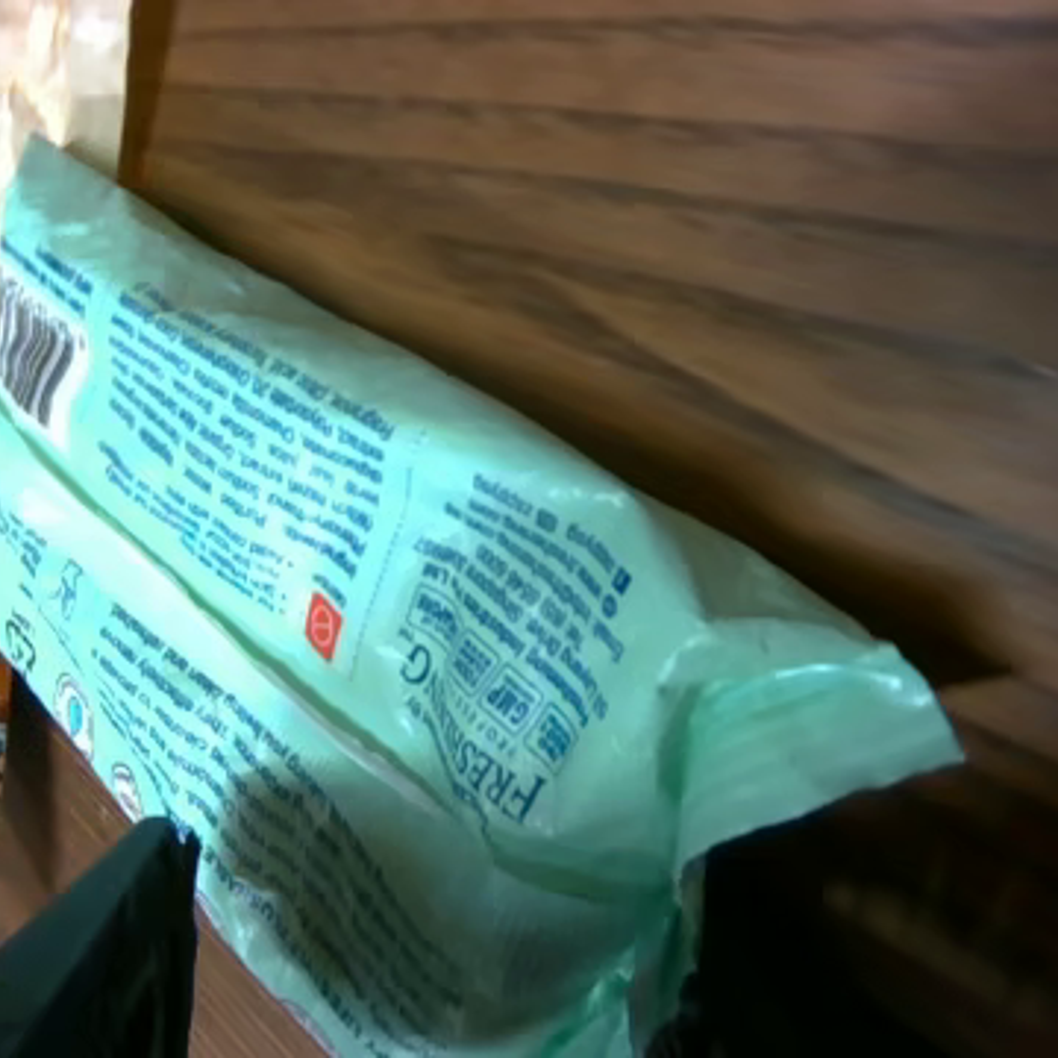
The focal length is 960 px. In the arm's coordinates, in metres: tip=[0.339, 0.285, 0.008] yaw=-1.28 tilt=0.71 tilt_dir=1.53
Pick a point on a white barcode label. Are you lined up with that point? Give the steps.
White barcode label: pixel (39, 336)
Spot straight below the gripper: (436, 875)
Gap right in the image: about -0.067 m
Gap up in the image: about 0.052 m
Image right, in the arm's axes = (cos(yaw), sin(yaw)) = (cos(-1.28), sin(-1.28)) = (0.287, -0.958)
Image up, in the arm's axes = (-sin(yaw), cos(yaw)) = (0.958, 0.287)
Move = gap right * image right + gap up * image up = -0.067 * (0.287, -0.958) + 0.052 * (0.958, 0.287) = (0.031, 0.079) m
Target = tip + move = (0.339, 0.285) + (0.031, 0.079) = (0.370, 0.364) m
Length of the move = sqrt(0.031^2 + 0.079^2) = 0.085 m
Lined up (within 0.02 m)? 0.085 >= 0.02, so no
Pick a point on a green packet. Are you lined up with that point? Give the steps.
Green packet: pixel (392, 650)
Spot straight below the gripper: (436, 875)
Gap right in the image: about -0.005 m
Gap up in the image: about 0.022 m
Image right, in the arm's axes = (cos(yaw), sin(yaw)) = (cos(-1.28), sin(-1.28)) = (0.287, -0.958)
Image up, in the arm's axes = (-sin(yaw), cos(yaw)) = (0.958, 0.287)
Move = gap right * image right + gap up * image up = -0.005 * (0.287, -0.958) + 0.022 * (0.958, 0.287) = (0.020, 0.011) m
Target = tip + move = (0.339, 0.285) + (0.020, 0.011) = (0.359, 0.296) m
Length of the move = sqrt(0.020^2 + 0.011^2) = 0.023 m
Lined up (within 0.02 m)? 0.023 >= 0.02, so no
